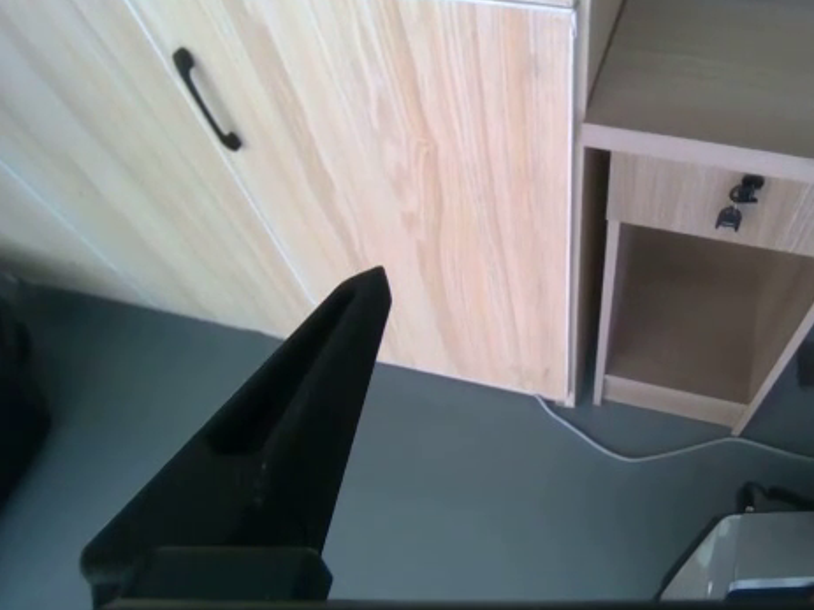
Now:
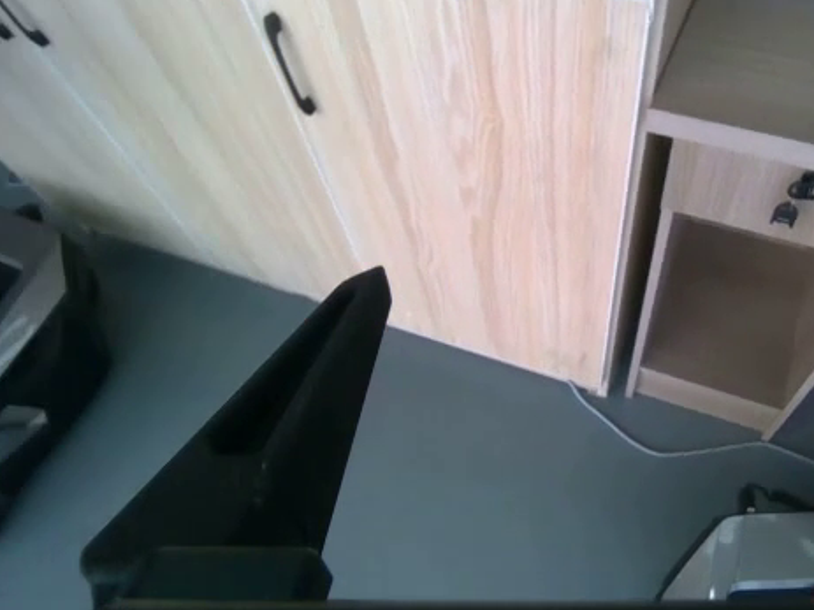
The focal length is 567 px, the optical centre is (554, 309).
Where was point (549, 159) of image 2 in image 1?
[488, 179]
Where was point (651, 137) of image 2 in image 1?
[588, 152]
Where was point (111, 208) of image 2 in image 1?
[36, 256]
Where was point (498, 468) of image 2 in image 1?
[470, 490]
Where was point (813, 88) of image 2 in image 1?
[746, 91]
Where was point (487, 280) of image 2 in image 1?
[440, 303]
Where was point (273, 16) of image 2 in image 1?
[183, 52]
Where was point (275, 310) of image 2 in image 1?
[226, 348]
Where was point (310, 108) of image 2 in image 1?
[234, 143]
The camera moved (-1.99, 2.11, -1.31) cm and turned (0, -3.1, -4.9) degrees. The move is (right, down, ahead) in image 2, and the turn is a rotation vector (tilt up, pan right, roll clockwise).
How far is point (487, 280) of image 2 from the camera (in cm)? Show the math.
In image 1: (440, 303)
Lens distortion: small
Without the rotation = (440, 303) rotated by (0, 3.1, 4.9) degrees = (472, 295)
Parallax in x = 472 - 487 = -15 px
Pixels from centre = 472 - 554 = -82 px
Depth = (focal length * move right - pixels from centre * move ahead) / parallax = (567 * (-1.99) - (-82) * (-1.31)) / (-15) = (-1128.33 - 107.42) / (-15) = -1235.75 / (-15) = 82.4 cm
